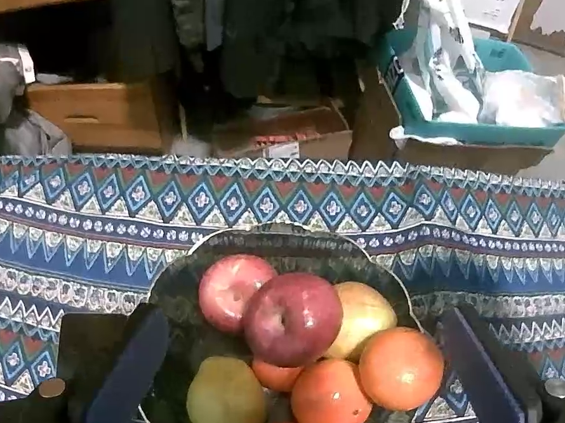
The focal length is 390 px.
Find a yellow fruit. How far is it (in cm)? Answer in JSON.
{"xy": [226, 406], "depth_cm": 25.6}
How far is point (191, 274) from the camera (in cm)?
33.5
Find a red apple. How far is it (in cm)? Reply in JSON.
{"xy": [293, 317], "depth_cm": 25.7}
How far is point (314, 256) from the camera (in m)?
0.364
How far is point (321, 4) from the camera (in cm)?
60.2
